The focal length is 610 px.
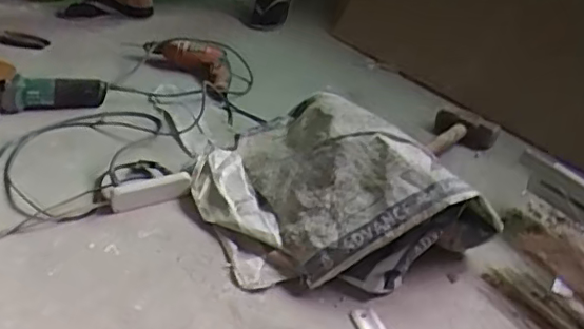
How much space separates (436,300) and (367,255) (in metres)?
0.134

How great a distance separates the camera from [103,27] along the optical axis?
1.730 metres

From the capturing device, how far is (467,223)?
1.025 meters

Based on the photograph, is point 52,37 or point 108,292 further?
point 52,37

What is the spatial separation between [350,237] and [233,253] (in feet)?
0.651

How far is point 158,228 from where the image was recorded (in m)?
1.053

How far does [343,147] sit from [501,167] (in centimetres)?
40.5

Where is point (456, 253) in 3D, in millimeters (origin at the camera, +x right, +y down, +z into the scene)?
(283, 153, 1041)

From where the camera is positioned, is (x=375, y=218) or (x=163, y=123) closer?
(x=375, y=218)

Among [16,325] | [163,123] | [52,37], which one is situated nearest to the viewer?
[16,325]

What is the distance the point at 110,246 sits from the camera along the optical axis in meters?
1.003

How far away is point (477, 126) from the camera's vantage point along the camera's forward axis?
1.387m

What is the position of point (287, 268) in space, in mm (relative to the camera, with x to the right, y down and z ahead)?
(-8, 168, 983)

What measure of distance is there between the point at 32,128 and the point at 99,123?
0.136 meters

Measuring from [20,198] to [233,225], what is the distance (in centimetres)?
38.6

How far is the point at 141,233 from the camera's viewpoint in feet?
3.409

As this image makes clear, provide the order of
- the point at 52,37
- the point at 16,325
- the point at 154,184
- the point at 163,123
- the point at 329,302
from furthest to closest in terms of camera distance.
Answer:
the point at 52,37, the point at 163,123, the point at 154,184, the point at 329,302, the point at 16,325

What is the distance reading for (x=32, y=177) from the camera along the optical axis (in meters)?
1.127

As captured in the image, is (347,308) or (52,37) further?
(52,37)

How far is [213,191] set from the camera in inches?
44.02

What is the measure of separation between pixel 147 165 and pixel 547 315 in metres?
0.771

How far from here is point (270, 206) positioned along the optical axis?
1.090m

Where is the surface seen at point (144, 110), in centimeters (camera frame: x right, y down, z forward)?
(-34.4, -12.7, 141.9)
